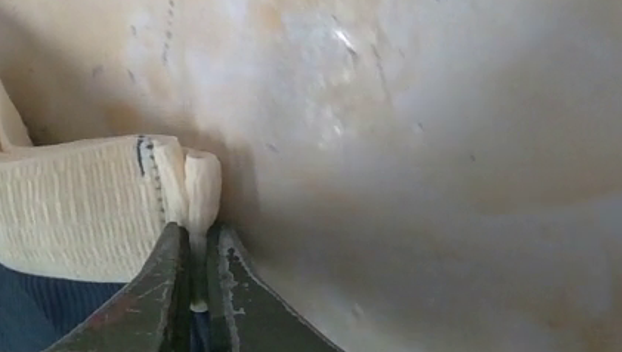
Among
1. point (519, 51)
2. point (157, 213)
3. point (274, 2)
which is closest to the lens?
point (519, 51)

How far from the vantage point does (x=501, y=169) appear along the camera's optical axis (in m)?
0.107

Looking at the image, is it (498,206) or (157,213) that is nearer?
(498,206)

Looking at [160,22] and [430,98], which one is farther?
[160,22]

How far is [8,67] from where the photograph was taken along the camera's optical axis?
18.8 cm

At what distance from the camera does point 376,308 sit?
0.431ft

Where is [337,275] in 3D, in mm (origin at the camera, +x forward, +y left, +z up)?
(135, -5, -20)

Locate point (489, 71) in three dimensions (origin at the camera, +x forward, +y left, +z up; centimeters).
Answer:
(10.3, -2.7, 1.6)

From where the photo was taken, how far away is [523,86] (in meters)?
0.101

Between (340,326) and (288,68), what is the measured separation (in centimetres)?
5.5

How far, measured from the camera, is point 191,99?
14.4 cm

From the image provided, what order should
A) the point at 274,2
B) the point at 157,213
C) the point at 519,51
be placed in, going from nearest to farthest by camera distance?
the point at 519,51 < the point at 274,2 < the point at 157,213

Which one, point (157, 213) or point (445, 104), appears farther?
point (157, 213)

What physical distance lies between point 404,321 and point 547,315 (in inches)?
1.08

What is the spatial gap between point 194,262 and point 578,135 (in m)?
0.071

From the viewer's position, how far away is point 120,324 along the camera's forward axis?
8.5 cm

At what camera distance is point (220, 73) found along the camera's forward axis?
5.35 inches

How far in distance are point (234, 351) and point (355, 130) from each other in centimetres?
5.5

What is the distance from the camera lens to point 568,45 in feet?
0.313

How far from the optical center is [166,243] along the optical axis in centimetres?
12.3

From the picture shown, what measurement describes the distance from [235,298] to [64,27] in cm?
10.4

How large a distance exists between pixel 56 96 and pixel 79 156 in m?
0.041

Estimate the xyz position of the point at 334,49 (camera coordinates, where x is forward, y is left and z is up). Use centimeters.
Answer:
(11.8, -0.4, 2.3)
